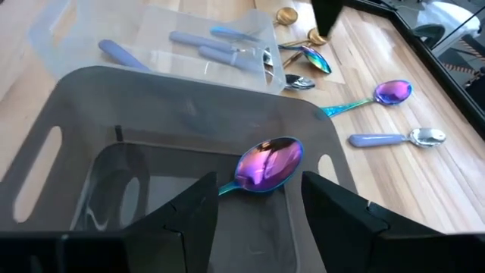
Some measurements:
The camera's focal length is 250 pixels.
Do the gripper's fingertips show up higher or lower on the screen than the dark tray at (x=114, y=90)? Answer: Lower.
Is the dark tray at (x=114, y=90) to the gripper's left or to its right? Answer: Left.
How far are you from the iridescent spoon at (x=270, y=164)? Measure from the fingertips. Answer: 3.8 in.
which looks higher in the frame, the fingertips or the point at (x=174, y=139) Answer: The point at (x=174, y=139).
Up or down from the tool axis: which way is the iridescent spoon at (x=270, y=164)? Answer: Down.
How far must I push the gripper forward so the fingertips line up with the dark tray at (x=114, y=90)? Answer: 3.2 in.
